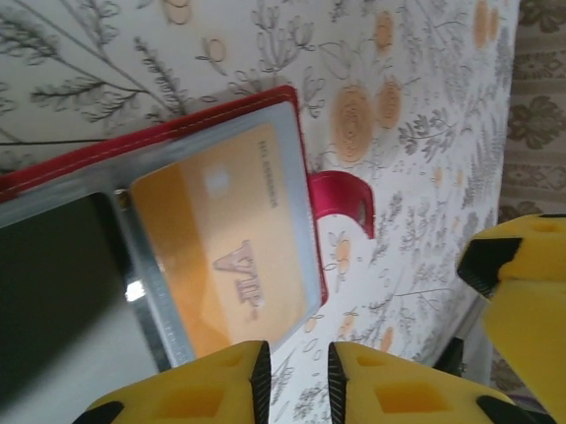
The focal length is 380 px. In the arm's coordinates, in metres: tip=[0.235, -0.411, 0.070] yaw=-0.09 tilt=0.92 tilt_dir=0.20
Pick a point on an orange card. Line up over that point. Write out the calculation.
Orange card: pixel (225, 248)
Where the gripper would land: (191, 310)
Error right in the picture ≈ 0.014 m
Error up in the picture ≈ 0.017 m
Picture right, in the arm's axes = (cos(yaw), sin(yaw)) = (cos(-0.09), sin(-0.09)) = (0.996, -0.090)
Picture up, in the arm's axes = (-sin(yaw), cos(yaw)) = (0.090, 0.996)
Move = error right × picture right + error up × picture up = 0.014 × (0.996, -0.090) + 0.017 × (0.090, 0.996) = (0.015, 0.016) m
Goal = tip + move = (0.235, -0.411) + (0.015, 0.016) = (0.250, -0.395) m
Distance to move = √(0.015² + 0.016²) = 0.022 m
Lined up before the move (within 0.02 m)? 0.022 ≥ 0.02, so no
